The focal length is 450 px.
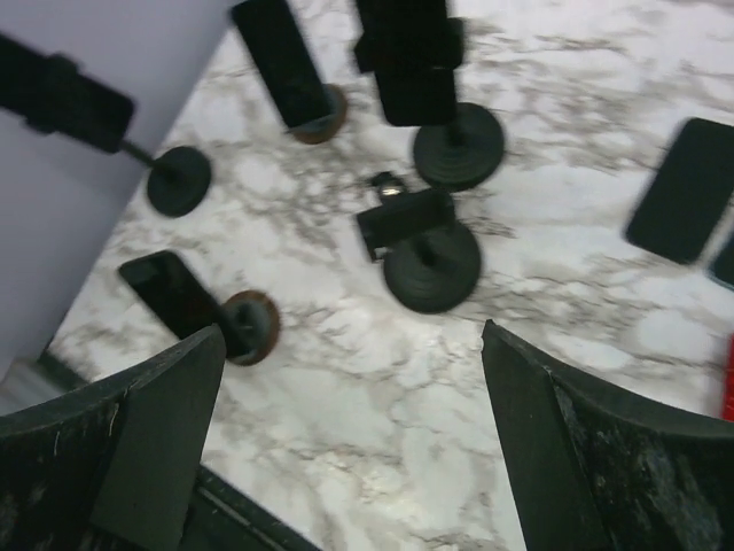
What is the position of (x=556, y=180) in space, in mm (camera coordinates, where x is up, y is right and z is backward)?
(105, 202, -484)

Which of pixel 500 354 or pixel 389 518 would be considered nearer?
pixel 500 354

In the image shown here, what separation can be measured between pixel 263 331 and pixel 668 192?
1.493 ft

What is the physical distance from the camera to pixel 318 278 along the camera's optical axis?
1.781 feet

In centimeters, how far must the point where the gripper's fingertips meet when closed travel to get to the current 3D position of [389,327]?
35.1

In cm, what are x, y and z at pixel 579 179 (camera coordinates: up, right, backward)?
(10.5, 22.3, -47.7)

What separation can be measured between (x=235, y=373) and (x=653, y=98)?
1.843 feet

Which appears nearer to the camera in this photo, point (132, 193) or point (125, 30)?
point (125, 30)

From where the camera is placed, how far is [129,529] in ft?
0.301

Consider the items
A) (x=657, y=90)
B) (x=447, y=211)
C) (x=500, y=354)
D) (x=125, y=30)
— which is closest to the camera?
(x=500, y=354)

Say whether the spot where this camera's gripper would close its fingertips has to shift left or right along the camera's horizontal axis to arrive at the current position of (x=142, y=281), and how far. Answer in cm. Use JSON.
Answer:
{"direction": "left", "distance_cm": 21.0}

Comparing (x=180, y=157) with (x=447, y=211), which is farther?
(x=180, y=157)

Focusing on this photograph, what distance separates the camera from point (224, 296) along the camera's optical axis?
58.0cm

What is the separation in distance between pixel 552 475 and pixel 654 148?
0.483 meters

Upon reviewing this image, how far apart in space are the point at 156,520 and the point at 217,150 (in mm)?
629

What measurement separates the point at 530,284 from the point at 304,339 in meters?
0.258

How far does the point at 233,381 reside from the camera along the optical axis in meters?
0.539

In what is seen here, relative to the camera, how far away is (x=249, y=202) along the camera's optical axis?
0.611 meters

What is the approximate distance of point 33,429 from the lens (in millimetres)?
72

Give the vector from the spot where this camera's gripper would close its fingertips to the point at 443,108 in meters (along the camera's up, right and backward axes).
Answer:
(0.158, 0.066, -0.218)

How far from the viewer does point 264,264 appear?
57.4 cm

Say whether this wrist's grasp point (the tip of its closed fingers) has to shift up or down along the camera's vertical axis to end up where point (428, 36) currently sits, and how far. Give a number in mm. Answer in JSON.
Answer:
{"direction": "up", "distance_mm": 193}

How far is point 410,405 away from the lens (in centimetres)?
46.6

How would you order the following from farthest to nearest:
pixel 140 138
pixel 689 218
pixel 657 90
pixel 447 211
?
pixel 140 138 > pixel 657 90 > pixel 689 218 > pixel 447 211

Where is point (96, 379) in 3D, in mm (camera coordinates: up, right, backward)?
(-138, -372, -607)

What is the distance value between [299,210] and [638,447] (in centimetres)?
54.5

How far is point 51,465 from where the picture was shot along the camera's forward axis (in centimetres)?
7.0
